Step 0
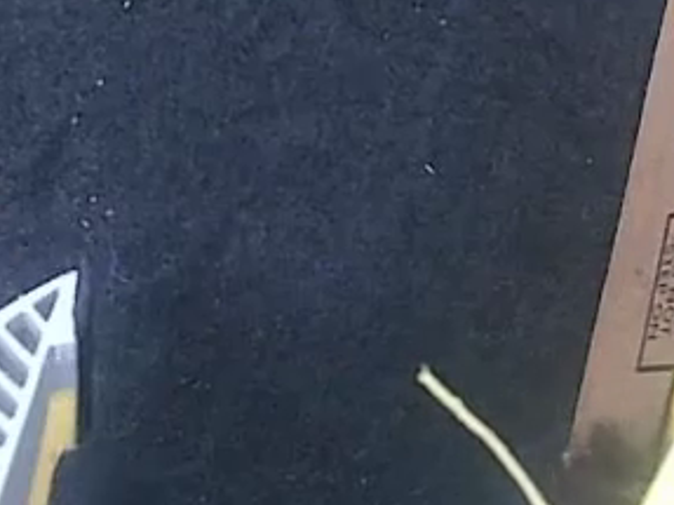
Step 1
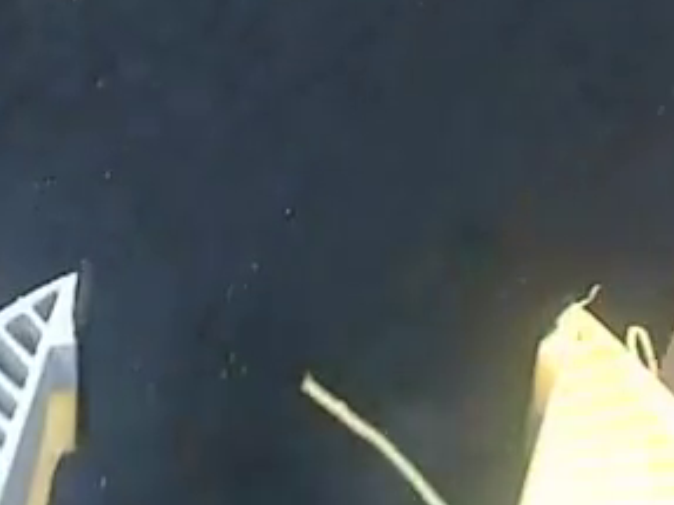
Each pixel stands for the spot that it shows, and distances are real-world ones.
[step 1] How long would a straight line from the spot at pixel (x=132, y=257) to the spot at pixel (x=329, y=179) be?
around 4.3 centimetres
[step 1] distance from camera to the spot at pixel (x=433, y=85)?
around 22.6 centimetres
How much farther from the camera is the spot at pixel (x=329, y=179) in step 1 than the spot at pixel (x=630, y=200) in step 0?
4.4 centimetres
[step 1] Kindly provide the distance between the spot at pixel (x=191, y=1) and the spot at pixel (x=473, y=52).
around 6.2 centimetres
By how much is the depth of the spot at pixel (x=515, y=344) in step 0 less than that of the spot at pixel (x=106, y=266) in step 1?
3.1 centimetres
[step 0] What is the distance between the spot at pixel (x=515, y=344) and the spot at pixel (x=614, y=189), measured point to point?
around 3.0 centimetres
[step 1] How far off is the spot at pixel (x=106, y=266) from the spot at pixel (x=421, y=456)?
around 7.0 centimetres
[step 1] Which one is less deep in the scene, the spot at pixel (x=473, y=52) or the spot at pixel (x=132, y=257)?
the spot at pixel (x=132, y=257)
